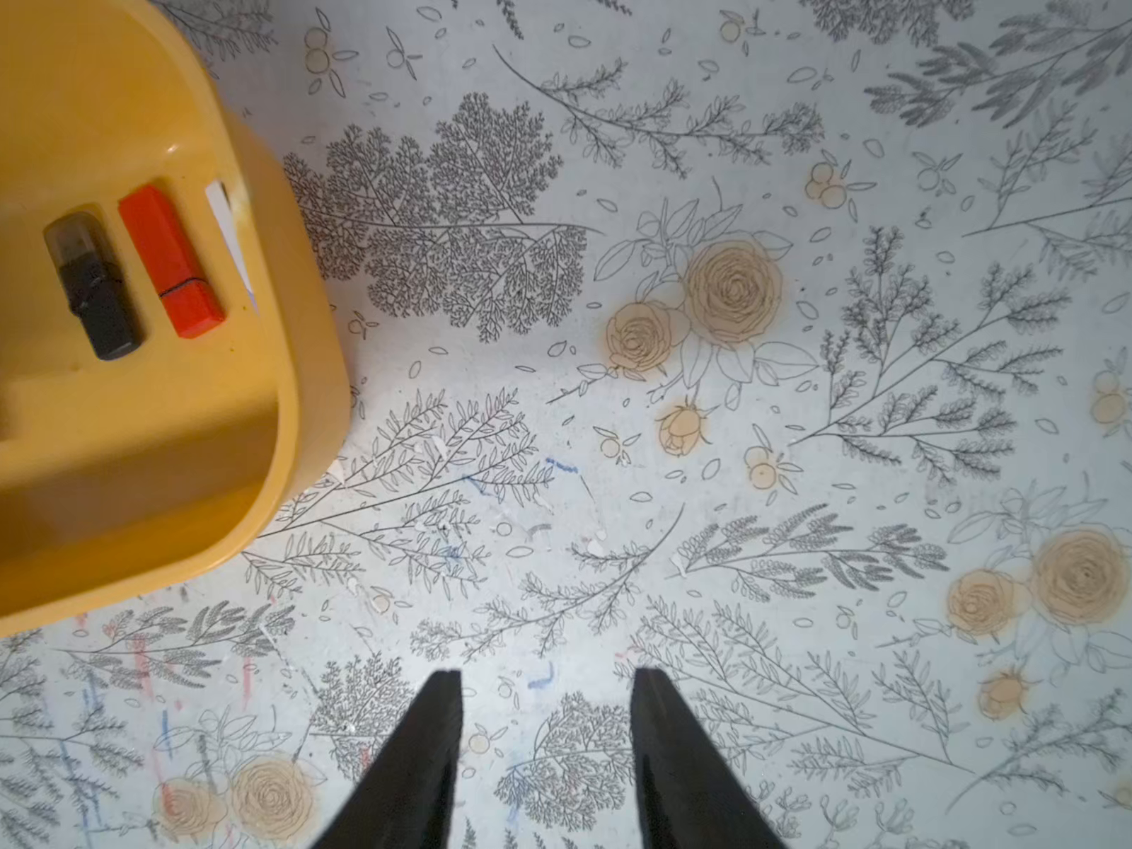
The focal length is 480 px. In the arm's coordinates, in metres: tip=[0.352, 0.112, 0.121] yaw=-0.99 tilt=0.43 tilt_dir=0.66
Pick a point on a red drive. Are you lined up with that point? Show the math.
Red drive: at (149, 214)
Going straight down, the gripper lands at: (558, 542)
Gap right in the picture ≈ -0.163 m
Gap up in the picture ≈ 0.124 m
Picture right, in the arm's axes = (cos(yaw), sin(yaw)) = (cos(-0.99), sin(-0.99)) = (0.549, -0.836)
Picture up, in the arm's axes = (-sin(yaw), cos(yaw)) = (0.836, 0.549)
Move = gap right × picture right + gap up × picture up = -0.163 × (0.549, -0.836) + 0.124 × (0.836, 0.549) = (0.014, 0.204) m
Goal = tip + move = (0.352, 0.112) + (0.014, 0.204) = (0.366, 0.316) m
Length of the move = √(0.014² + 0.204²) = 0.204 m
Lined up (within 0.02 m)? 0.204 ≥ 0.02, so no
